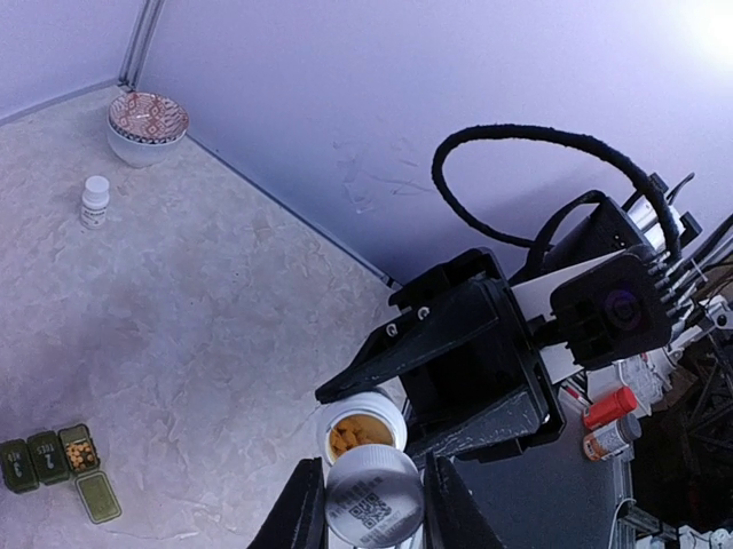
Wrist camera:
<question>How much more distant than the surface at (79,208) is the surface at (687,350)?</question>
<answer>about 2505 mm</answer>
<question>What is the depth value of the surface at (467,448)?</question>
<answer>about 136 mm</answer>
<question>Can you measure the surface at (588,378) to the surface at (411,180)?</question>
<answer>about 590 mm</answer>
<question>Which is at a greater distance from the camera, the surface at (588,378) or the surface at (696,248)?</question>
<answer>the surface at (588,378)</answer>
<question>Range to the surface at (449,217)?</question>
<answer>about 638 mm</answer>
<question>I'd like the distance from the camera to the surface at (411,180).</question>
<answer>about 623 mm</answer>
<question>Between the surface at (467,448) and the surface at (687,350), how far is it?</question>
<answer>about 4104 mm</answer>
